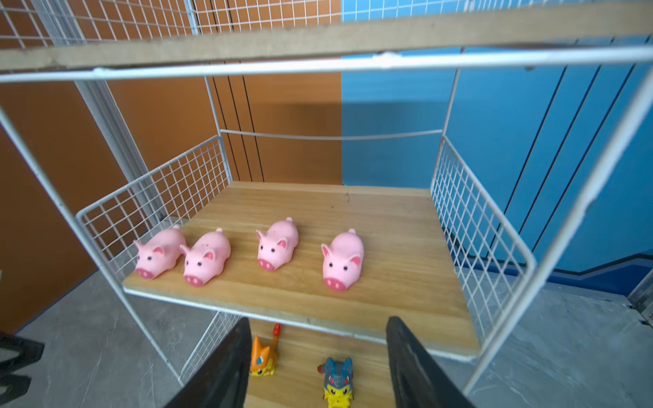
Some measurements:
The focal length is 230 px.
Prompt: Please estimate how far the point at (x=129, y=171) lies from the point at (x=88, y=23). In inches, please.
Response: 13.1

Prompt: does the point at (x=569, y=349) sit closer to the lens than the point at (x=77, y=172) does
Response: yes

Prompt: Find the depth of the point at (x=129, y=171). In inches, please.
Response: 26.1

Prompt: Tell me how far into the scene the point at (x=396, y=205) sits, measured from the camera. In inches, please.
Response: 10.7

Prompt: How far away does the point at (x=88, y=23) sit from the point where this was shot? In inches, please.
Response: 19.8

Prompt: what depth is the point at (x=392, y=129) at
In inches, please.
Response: 16.9

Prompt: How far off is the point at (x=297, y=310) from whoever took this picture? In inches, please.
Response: 6.7

